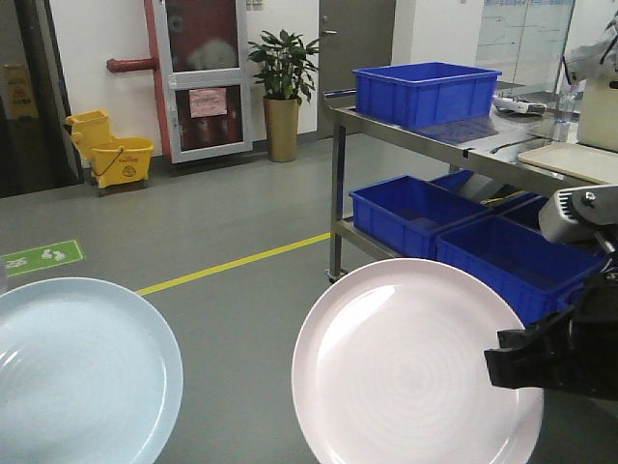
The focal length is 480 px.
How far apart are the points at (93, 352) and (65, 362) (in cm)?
2.2
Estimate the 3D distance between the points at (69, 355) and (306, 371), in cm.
19.8
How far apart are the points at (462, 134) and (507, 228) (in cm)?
43.5
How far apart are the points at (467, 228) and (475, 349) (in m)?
1.445
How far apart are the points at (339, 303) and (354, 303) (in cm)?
1.3
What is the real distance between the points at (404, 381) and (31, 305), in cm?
31.8
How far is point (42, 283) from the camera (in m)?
0.403
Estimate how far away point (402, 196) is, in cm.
219.7
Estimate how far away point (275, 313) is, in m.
2.176
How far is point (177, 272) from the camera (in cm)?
248.1
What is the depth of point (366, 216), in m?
2.008
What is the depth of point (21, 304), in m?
0.400
